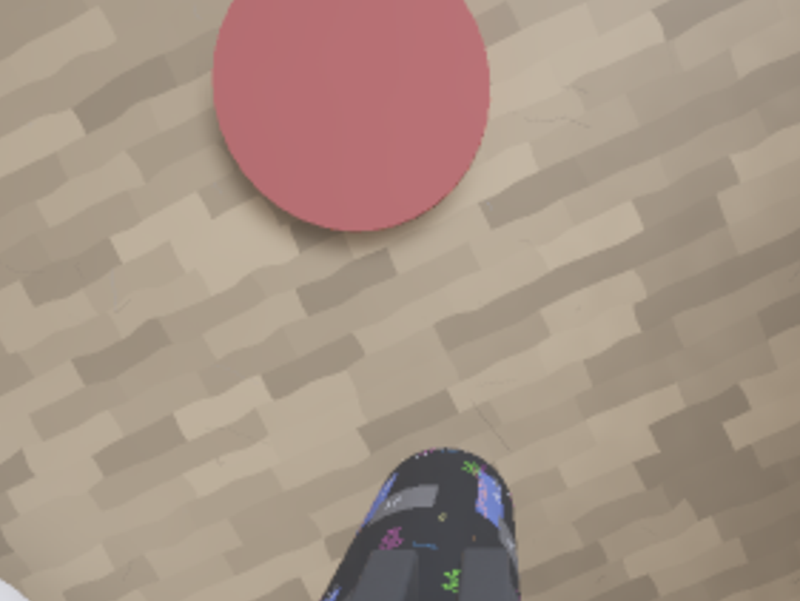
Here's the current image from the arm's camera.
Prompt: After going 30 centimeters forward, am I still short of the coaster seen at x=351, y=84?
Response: no

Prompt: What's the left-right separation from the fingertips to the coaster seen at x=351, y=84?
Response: 40 millimeters left

